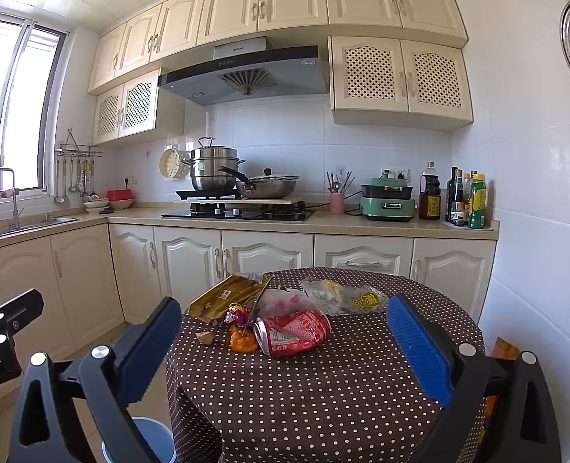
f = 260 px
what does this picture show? Robot grippers on either side of a kitchen table littered with a crushed can and wrappers, with a stove and cabinets behind.
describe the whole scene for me A kitchen with cream cabinets, a range hood and a stove with pots on it, plus bottles and a green appliance on the counter. In front is a table with a dotted cloth, holding a crushed can, wrappers and other bits of rubbish. Two dark robot arms with blue pads reach in from the left and right.
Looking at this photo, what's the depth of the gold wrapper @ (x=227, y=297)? About 42.0 centimeters
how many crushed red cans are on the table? There is one crushed red can on the table.
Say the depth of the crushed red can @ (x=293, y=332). About 34.9 centimeters
